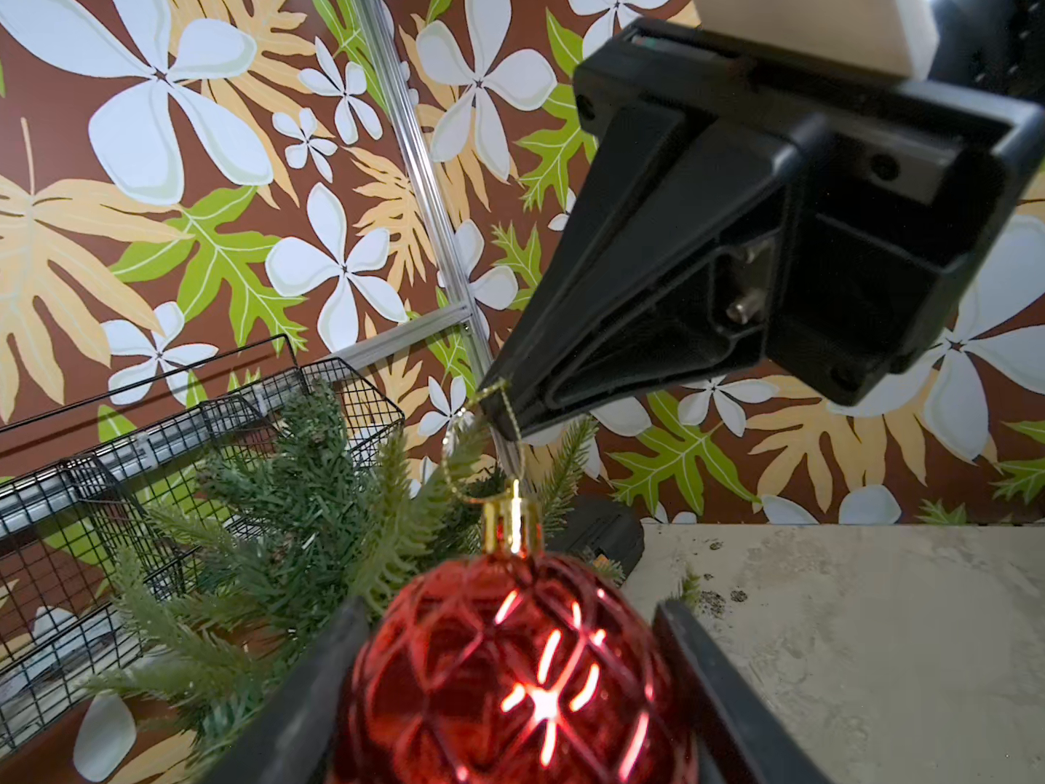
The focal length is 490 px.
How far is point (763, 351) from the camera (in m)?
0.135
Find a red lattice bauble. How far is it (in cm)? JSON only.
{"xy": [509, 689], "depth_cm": 6.2}
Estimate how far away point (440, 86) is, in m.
0.803
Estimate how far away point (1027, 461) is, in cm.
56.8
